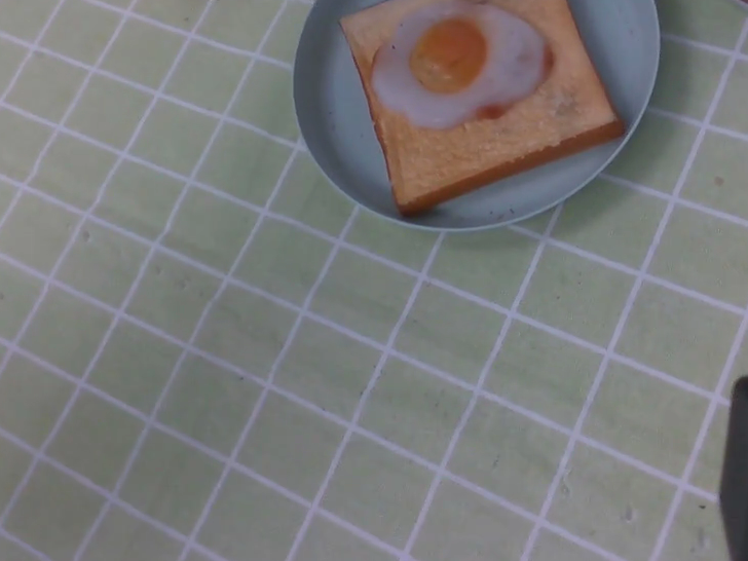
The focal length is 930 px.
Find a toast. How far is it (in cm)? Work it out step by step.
Location: (445, 161)
Edges: (372, 122), (579, 36)
Span in pixels = √((579 - 372)² + (122 - 36)²) = 224 px
Physical span ≈ 10.9 cm
Distance = focal length · physical span / span in pixels = 930 · 10.9 / 224 = 45.3 cm
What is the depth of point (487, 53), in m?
0.46
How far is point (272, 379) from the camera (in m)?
0.46
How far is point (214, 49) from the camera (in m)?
0.53
